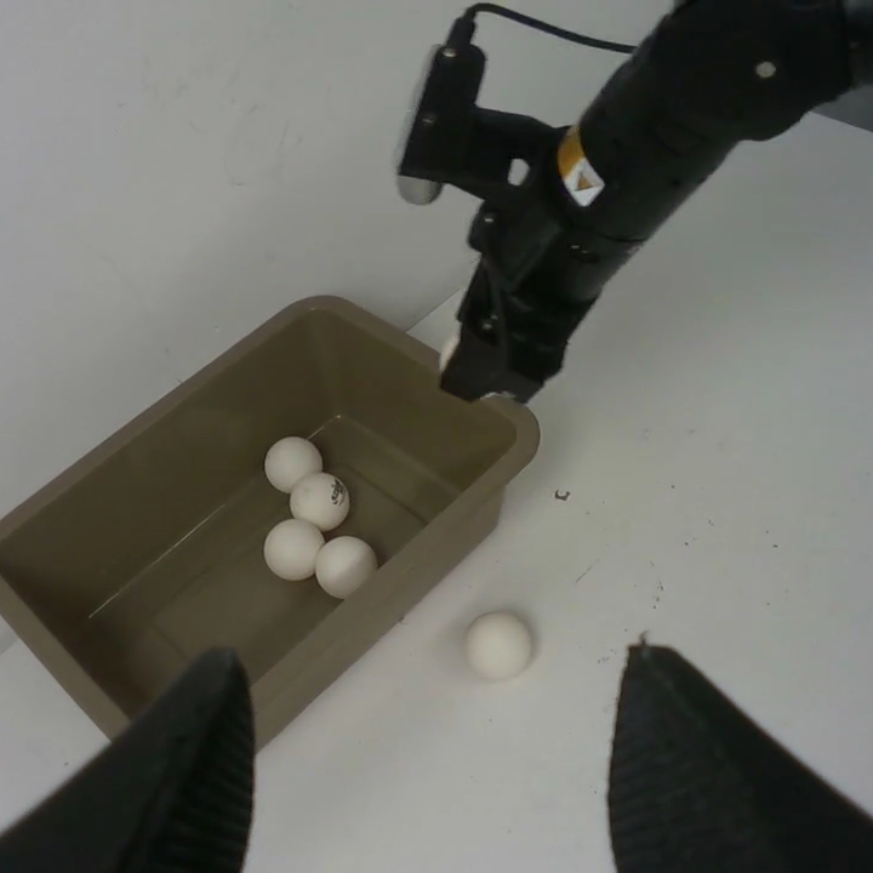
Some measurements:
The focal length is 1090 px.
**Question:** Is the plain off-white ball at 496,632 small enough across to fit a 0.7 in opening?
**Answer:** nope

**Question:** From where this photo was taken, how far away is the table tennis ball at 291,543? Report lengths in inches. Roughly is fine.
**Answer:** Somewhere near 27 in.

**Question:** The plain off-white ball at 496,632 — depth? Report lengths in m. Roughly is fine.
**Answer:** It's roughly 0.63 m from the lens.

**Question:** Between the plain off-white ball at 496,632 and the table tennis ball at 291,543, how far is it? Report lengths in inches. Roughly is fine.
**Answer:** That's roughly 6 in.

